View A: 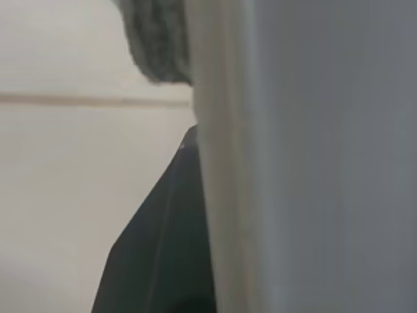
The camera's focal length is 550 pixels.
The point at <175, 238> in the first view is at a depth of 6.5 cm.
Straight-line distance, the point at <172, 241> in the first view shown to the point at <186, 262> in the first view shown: 0.3 cm.
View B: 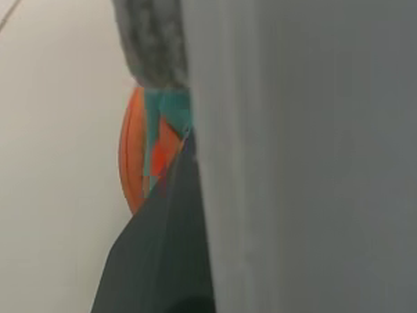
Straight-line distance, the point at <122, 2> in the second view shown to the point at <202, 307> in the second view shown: 3.3 cm.
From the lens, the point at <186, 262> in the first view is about 6.3 cm away.
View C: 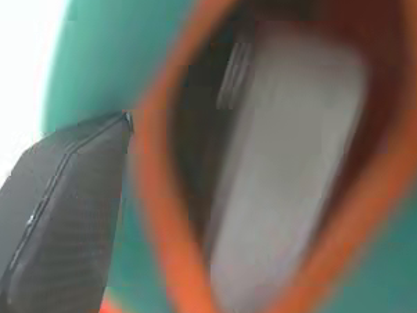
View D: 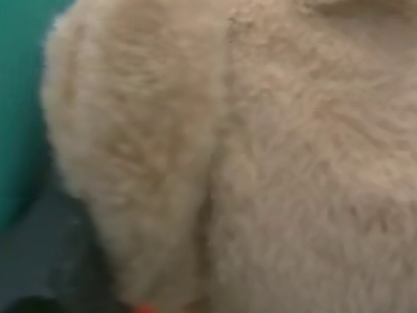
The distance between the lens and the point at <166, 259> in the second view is 6.2 cm.
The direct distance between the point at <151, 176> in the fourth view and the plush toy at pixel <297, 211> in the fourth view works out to 1.9 cm.
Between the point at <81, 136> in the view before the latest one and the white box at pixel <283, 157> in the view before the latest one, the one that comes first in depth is the point at <81, 136> in the view before the latest one.
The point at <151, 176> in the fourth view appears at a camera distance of 6.8 cm.
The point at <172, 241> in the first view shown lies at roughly 6.5 cm from the camera.
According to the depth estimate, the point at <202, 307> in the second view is 6.1 cm from the camera.
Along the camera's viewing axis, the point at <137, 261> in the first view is 6.5 cm out.
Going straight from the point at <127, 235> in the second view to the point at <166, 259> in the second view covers 1.0 cm.
